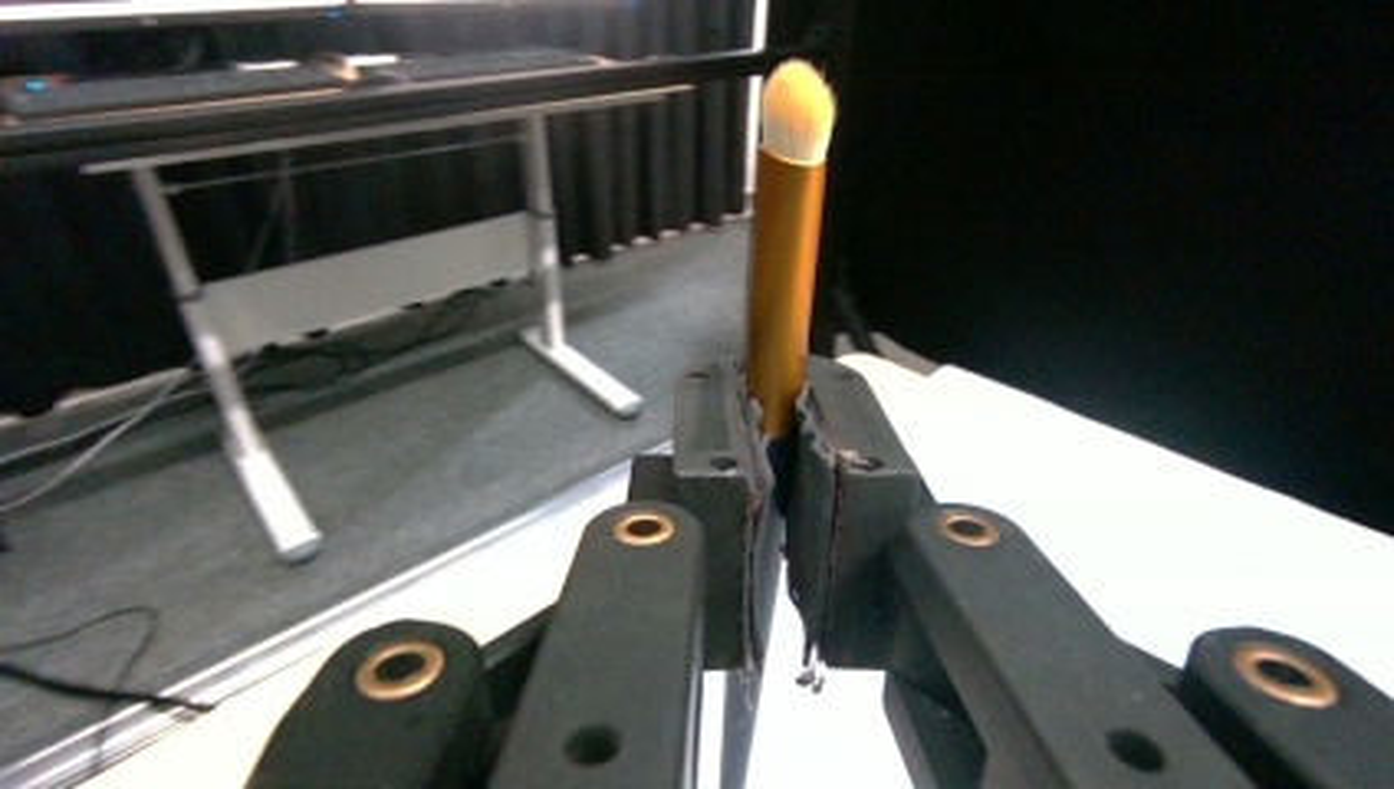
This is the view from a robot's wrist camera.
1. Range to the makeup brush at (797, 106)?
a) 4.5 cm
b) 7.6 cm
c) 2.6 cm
b
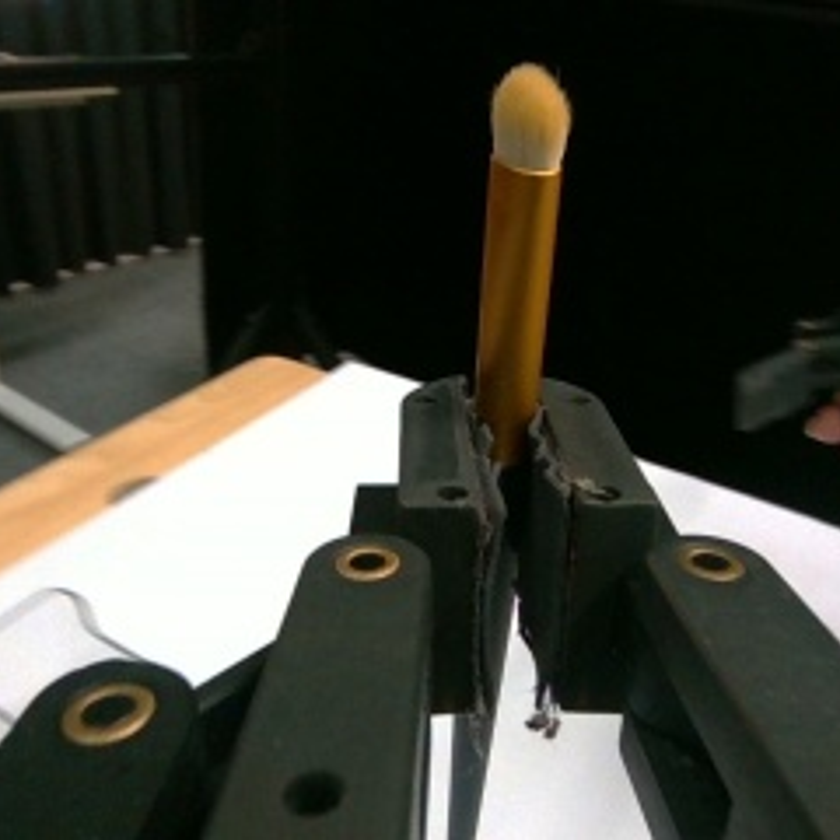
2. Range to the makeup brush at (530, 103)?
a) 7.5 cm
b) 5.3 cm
a
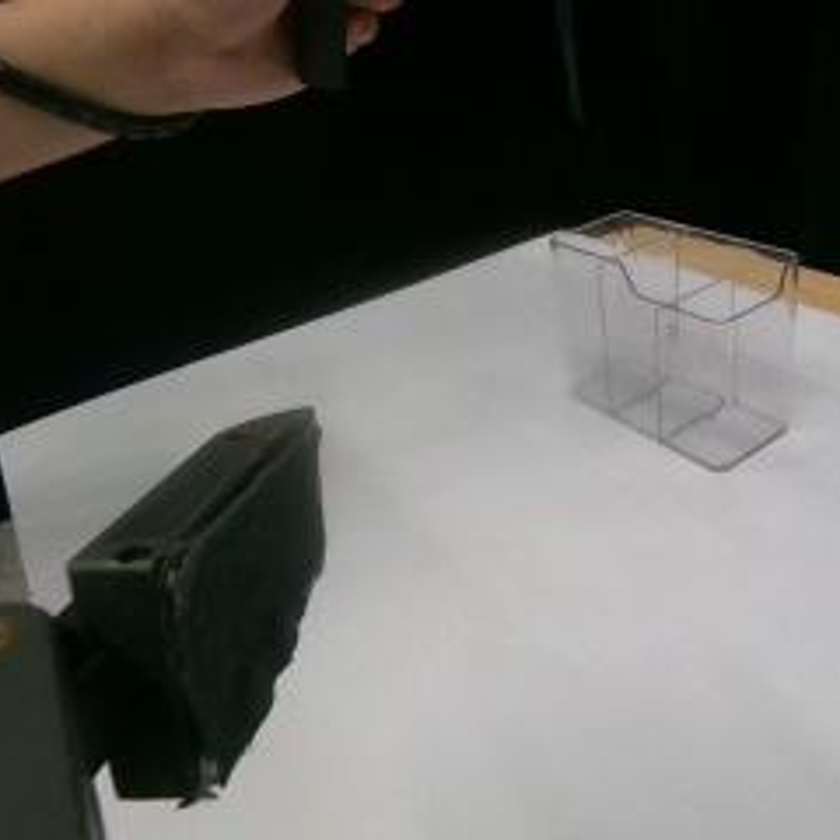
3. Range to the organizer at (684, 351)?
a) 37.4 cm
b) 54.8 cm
a
